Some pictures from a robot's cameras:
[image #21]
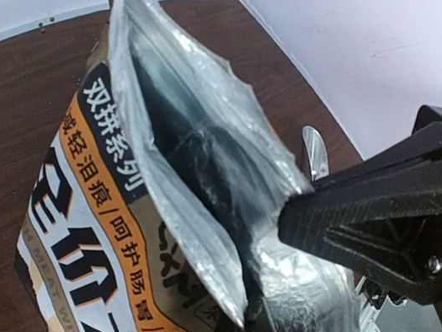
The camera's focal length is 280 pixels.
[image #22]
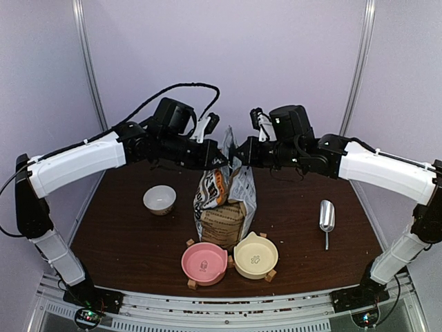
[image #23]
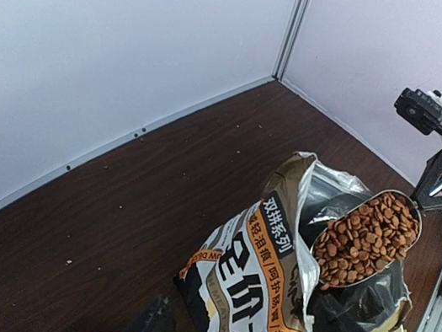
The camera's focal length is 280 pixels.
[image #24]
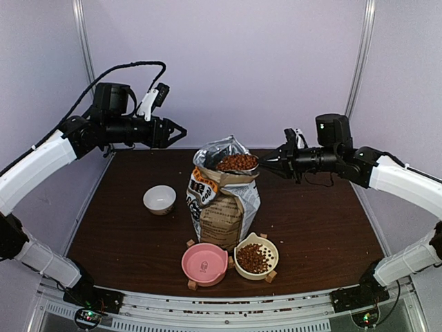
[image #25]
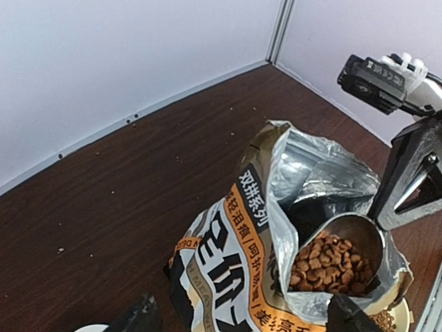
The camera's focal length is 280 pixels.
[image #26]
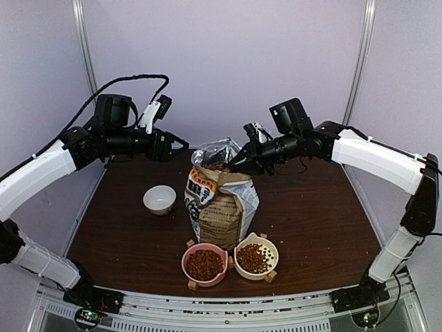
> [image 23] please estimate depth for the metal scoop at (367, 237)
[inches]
approximately 8 inches
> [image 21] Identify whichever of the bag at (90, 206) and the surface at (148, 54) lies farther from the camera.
the bag at (90, 206)
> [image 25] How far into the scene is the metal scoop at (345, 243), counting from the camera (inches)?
approximately 8 inches
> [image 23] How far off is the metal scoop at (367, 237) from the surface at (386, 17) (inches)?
approximately 25 inches
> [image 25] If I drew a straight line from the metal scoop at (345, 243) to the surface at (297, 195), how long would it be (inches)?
approximately 3 inches
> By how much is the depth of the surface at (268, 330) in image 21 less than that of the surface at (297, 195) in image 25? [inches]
7 inches
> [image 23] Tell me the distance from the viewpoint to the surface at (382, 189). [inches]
approximately 25 inches
